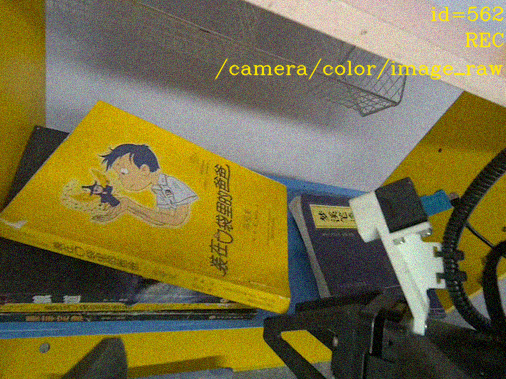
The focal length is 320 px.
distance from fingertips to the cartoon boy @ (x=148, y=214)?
around 7.4 inches

